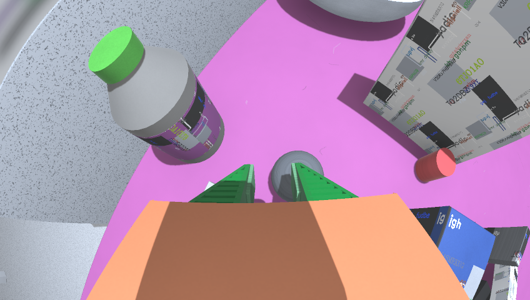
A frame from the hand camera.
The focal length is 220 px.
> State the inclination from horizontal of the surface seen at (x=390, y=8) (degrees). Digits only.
83
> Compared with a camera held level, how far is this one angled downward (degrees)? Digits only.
74
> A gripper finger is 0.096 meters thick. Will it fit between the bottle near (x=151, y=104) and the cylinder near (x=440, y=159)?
yes
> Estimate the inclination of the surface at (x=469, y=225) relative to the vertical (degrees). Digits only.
90
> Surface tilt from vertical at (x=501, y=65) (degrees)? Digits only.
0
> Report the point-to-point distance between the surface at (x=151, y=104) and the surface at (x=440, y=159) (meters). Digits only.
0.224
